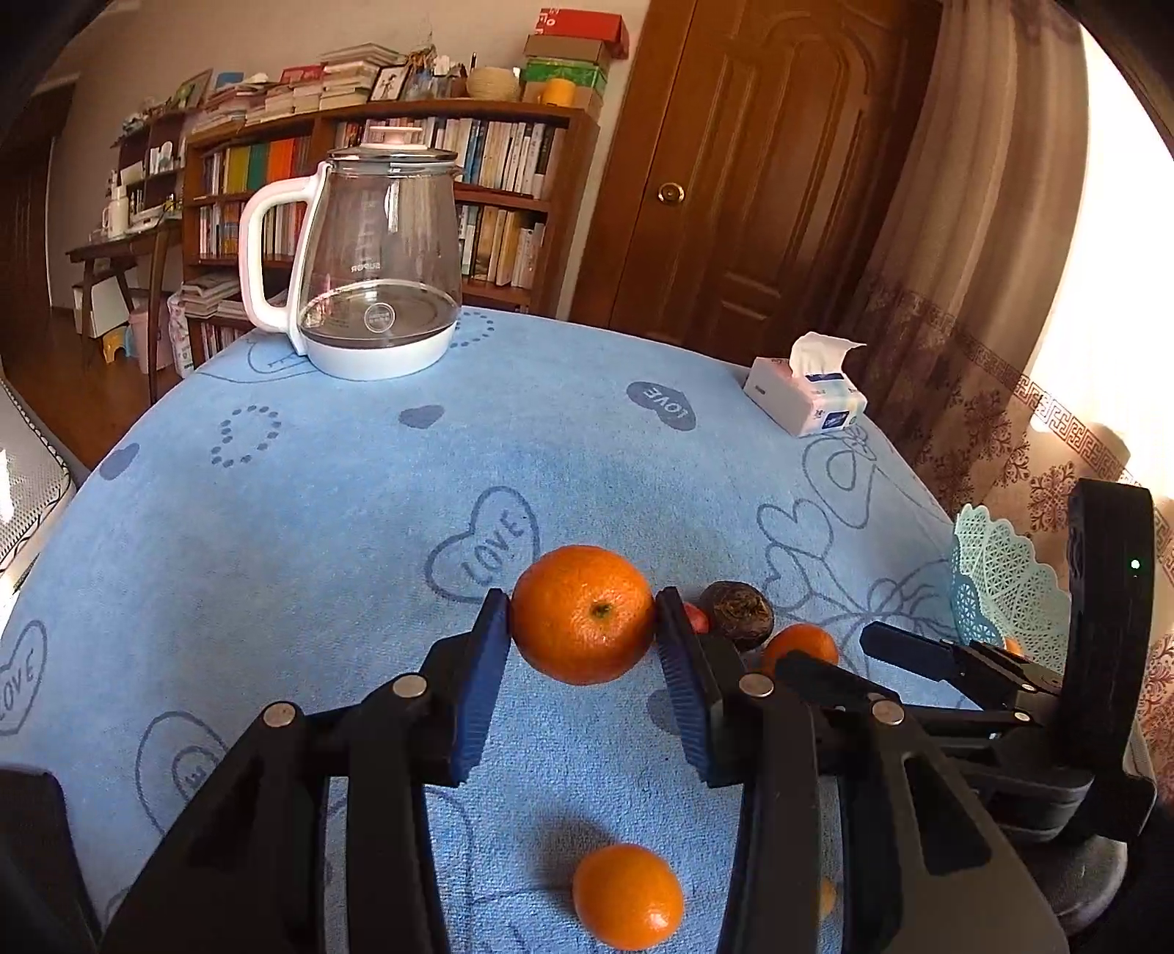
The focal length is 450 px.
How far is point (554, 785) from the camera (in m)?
0.151
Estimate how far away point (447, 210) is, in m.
0.317
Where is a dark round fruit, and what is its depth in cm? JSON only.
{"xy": [739, 614], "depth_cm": 21.5}
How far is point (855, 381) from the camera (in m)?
0.955
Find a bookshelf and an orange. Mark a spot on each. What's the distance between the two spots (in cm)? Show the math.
Bookshelf: pixel (556, 210), depth ~ 99.2 cm
Orange: pixel (580, 607), depth ~ 10.9 cm
Offset in the image plane ~ 72.6 cm
Depth offset = 99.2 - 10.9 = 88.3 cm
Straight-line distance = sqrt(offset in the image plane**2 + depth offset**2) = sqrt(72.6**2 + 88.3**2) = 114.3 cm
